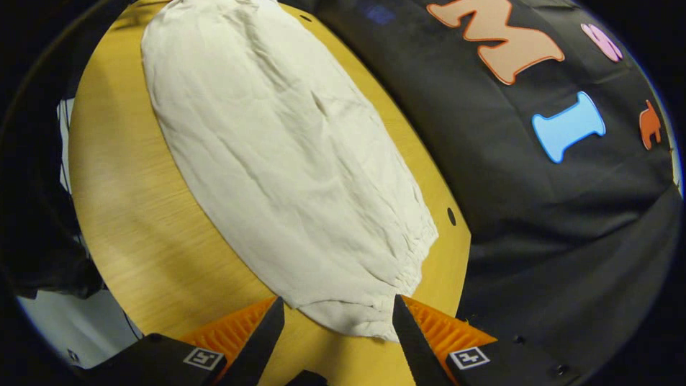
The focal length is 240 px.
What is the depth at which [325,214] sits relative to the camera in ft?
0.710

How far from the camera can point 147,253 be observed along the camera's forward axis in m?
0.100

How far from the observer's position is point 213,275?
12.8cm

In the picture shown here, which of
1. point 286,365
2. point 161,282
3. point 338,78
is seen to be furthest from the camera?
point 338,78

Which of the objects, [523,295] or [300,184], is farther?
[523,295]

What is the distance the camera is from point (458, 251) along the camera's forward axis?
49.2 centimetres

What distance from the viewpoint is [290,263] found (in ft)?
0.567

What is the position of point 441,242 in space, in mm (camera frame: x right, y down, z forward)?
(207, 115, 441)

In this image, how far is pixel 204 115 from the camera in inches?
6.52

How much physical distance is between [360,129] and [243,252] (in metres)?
0.296

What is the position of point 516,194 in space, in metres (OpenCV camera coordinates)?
(0.523, -0.004, 0.552)

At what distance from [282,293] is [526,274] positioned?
0.866 m

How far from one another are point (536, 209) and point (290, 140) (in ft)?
2.407

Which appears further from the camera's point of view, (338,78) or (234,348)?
(338,78)

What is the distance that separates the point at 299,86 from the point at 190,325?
0.307 metres

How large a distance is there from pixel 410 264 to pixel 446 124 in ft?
1.674

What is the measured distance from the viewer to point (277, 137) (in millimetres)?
221

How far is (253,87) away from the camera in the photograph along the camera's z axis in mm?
222

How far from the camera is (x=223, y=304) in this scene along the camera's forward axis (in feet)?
0.402

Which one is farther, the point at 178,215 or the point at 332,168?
the point at 332,168

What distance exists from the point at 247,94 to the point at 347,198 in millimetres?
171

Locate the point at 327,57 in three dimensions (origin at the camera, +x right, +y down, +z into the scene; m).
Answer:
(-0.031, -0.319, 0.403)

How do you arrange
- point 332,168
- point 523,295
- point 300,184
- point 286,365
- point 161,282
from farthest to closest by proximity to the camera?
point 523,295, point 332,168, point 300,184, point 286,365, point 161,282
